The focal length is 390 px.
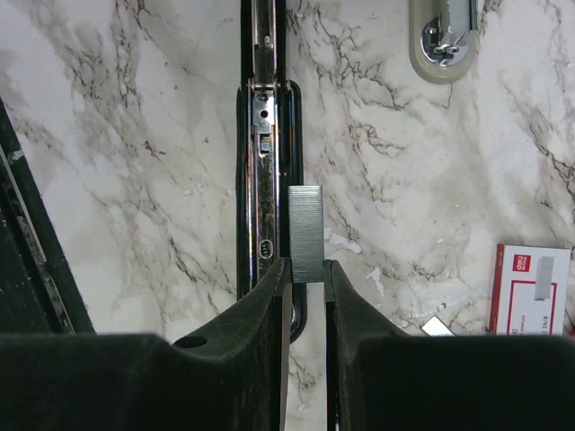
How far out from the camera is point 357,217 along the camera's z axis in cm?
23.2

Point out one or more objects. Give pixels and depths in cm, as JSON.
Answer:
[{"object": "staples", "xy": [305, 225], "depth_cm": 14.4}, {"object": "white-and-red box", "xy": [530, 287], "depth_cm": 21.2}, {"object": "stapler", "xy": [261, 153], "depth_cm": 20.9}, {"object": "counter", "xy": [121, 180], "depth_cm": 24.7}]

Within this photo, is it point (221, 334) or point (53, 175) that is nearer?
point (221, 334)

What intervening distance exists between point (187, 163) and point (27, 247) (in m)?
0.116

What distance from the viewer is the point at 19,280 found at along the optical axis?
0.259 meters

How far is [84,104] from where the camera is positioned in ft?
0.810

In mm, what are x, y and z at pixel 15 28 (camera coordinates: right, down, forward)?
(-162, -113, 250)

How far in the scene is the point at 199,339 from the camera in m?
0.076

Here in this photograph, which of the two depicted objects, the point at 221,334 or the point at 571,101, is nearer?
the point at 221,334

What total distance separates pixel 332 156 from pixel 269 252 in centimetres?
7.0

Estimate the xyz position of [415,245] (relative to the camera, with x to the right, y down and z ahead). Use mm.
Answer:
(77, 18, 229)

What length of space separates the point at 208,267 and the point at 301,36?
14.9 centimetres

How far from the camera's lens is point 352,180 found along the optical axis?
0.231 m

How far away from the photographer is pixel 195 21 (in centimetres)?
23.7

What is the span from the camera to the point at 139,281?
24.8 centimetres

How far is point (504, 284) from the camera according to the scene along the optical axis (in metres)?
0.214

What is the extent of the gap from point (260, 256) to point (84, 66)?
0.523 ft

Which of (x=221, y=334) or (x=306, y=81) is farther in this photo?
(x=306, y=81)
